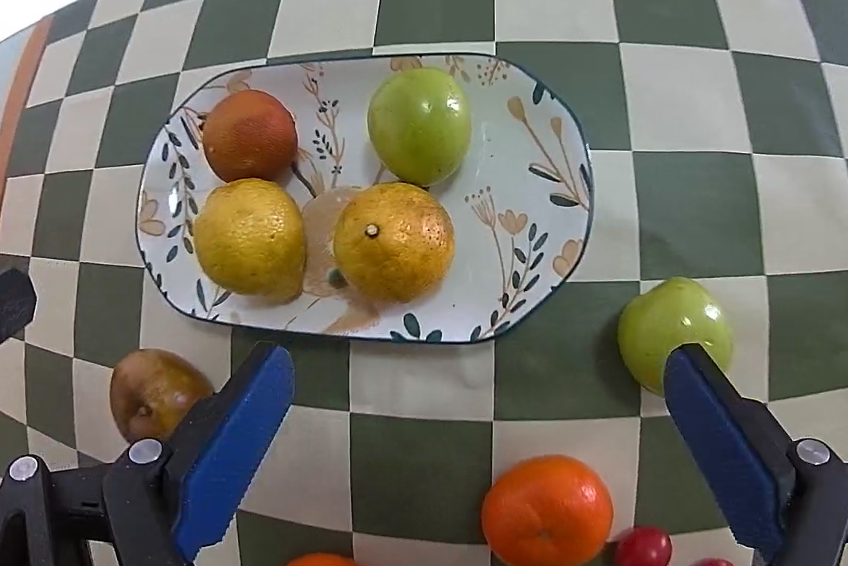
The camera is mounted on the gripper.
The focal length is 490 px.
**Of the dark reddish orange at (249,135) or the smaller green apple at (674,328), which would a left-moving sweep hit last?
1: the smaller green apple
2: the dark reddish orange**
2

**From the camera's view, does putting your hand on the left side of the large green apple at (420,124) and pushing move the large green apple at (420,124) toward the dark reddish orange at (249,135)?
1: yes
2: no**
2

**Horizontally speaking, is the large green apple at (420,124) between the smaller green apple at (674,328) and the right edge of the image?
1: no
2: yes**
1

